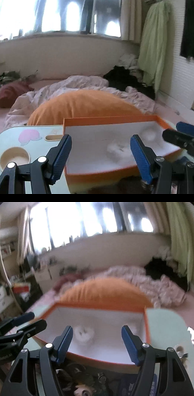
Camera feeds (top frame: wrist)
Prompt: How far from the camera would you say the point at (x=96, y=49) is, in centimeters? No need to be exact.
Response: Close to 136 cm.

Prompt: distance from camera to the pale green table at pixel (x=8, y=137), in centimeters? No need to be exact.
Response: That's 21 cm.

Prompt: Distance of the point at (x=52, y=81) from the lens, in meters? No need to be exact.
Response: I'd estimate 1.28 m.

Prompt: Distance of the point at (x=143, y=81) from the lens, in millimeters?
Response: Its depth is about 1307 mm.

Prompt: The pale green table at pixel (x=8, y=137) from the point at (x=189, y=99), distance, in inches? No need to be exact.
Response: It's about 49 in.

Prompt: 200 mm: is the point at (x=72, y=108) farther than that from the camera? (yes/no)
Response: Yes.

